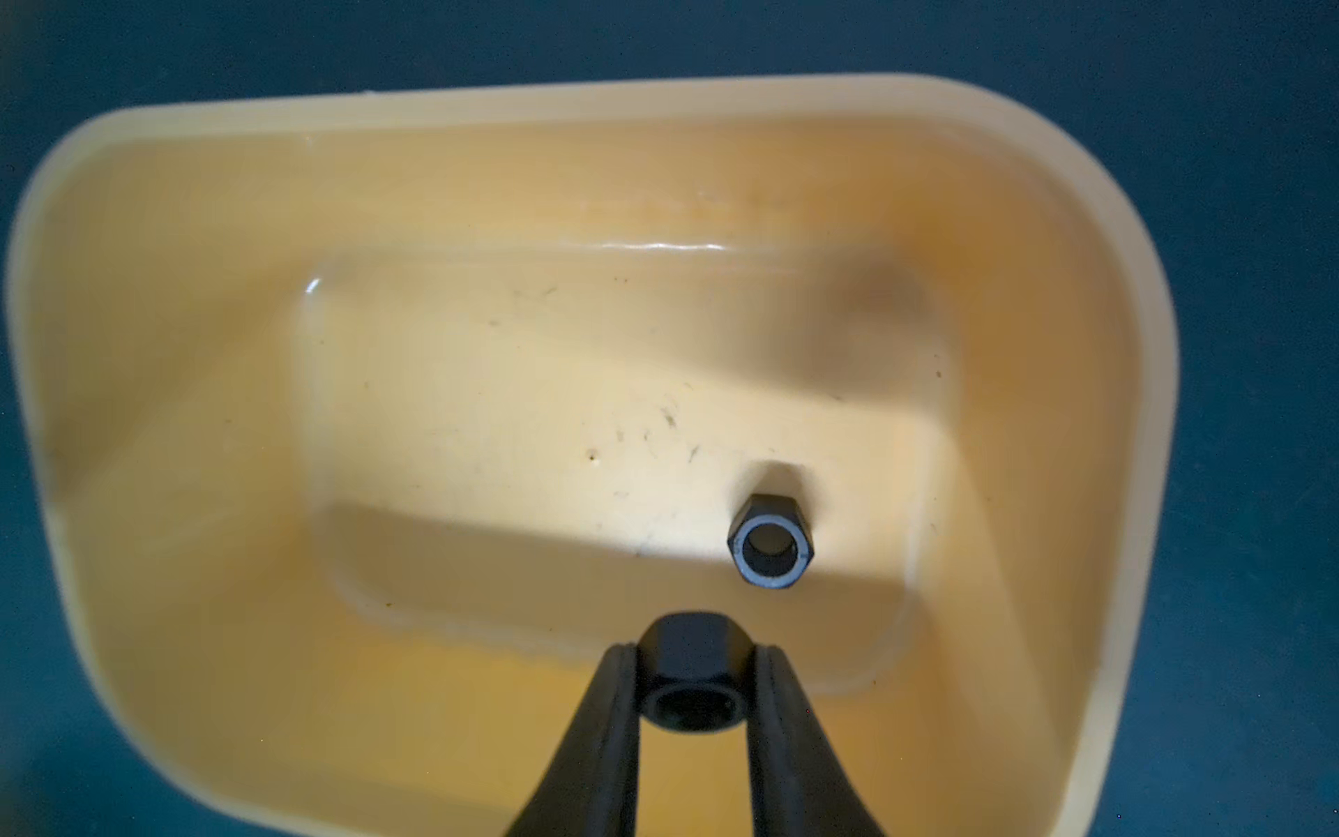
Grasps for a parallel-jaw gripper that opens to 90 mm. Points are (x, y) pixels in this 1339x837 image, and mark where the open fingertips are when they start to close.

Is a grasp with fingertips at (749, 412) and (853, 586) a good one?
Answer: No

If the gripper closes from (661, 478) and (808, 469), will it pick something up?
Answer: No

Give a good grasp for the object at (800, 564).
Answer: [[697, 536], [847, 535]]

